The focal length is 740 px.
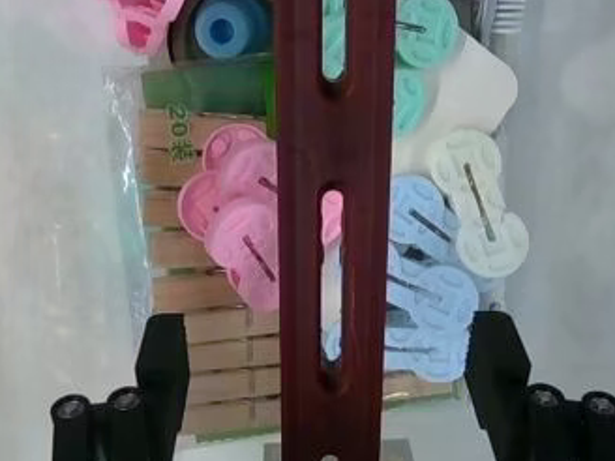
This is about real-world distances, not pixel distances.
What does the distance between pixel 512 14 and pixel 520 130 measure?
45mm

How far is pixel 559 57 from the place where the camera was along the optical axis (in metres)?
0.281

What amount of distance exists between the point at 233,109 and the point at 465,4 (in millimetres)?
92

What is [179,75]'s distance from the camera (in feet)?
0.851

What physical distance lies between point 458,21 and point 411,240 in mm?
80

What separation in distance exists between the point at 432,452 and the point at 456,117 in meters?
0.152

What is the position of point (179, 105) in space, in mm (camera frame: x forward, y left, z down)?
(260, 45, -44)

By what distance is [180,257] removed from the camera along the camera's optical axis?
10.56 inches

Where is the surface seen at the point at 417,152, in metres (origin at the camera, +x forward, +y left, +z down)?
(0.269, -0.039, -0.028)

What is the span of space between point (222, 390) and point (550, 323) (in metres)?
0.151

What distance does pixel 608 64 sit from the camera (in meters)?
0.283

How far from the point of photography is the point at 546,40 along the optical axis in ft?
0.911

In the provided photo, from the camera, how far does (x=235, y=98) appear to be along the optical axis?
25.8 centimetres

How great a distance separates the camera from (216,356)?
28.4 cm

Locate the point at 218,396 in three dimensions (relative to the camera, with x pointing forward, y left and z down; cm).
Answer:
(29.0, 3.6, 6.6)

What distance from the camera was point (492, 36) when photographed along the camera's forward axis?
0.276 metres

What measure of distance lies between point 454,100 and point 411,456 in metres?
0.148

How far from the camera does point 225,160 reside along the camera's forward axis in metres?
0.247
